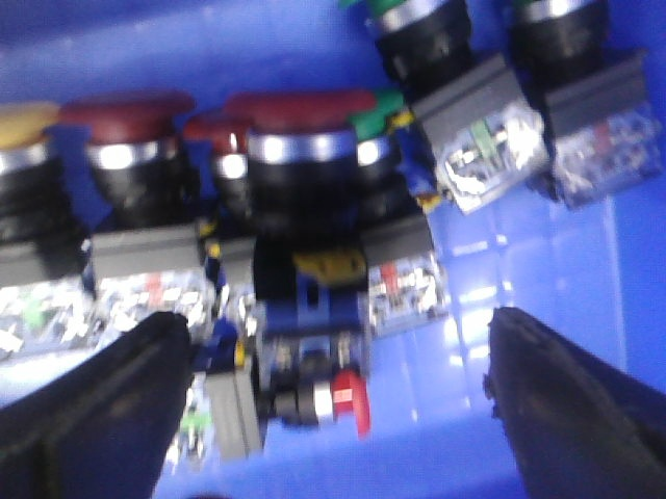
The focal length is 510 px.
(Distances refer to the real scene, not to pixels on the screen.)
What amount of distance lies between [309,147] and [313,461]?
15.3cm

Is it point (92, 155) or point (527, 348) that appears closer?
point (527, 348)

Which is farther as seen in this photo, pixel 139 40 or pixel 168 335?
pixel 139 40

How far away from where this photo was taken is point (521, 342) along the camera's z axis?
0.098 m

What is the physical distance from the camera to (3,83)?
165mm

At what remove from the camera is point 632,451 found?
0.068 meters

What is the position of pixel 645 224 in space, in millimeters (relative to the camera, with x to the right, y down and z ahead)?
(112, -2, 186)

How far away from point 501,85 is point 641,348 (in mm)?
124

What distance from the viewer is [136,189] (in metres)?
0.148

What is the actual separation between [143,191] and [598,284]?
169mm

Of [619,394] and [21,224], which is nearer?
[619,394]

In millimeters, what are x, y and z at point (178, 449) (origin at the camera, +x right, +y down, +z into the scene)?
(-53, 76, 177)

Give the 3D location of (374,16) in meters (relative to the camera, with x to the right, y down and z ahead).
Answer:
(0.012, -0.061, 0.148)

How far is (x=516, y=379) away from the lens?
0.328ft

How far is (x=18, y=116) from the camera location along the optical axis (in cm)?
13.9

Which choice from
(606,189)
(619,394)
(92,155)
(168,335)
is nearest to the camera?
(619,394)

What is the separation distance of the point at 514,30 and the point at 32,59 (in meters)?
0.151

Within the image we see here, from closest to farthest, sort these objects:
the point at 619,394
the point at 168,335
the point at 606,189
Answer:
1. the point at 619,394
2. the point at 168,335
3. the point at 606,189

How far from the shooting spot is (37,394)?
7.7 centimetres

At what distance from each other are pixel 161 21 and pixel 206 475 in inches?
7.02

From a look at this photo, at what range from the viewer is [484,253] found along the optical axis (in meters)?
0.197

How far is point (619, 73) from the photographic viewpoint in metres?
0.154

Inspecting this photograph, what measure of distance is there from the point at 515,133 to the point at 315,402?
4.28 inches
